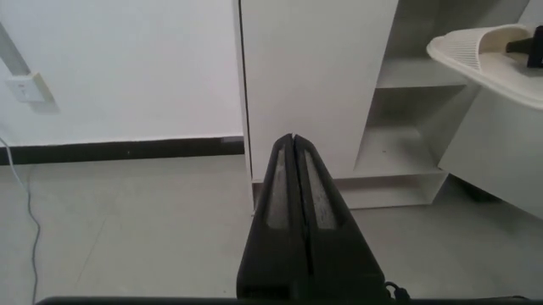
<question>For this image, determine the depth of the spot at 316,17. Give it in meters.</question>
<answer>0.464 meters</answer>
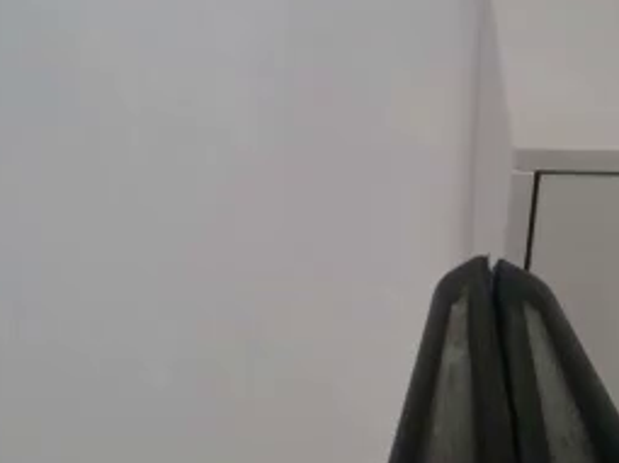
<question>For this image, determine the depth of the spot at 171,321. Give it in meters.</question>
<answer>0.814 meters</answer>
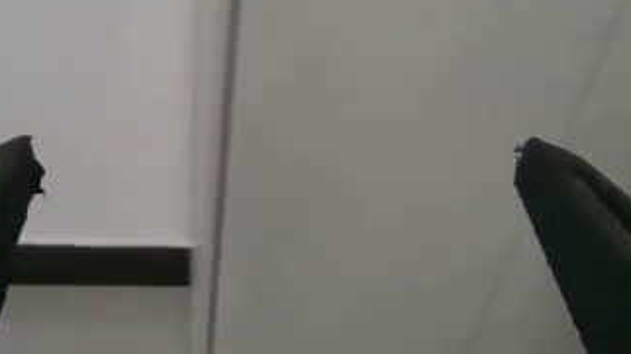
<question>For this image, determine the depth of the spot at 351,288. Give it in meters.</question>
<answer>0.602 meters</answer>
